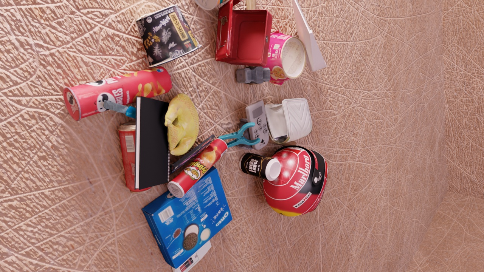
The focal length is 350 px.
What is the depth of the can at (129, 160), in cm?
84.0
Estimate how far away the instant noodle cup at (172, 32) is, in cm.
82.1
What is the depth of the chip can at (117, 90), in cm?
78.7
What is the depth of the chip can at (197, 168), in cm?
97.0
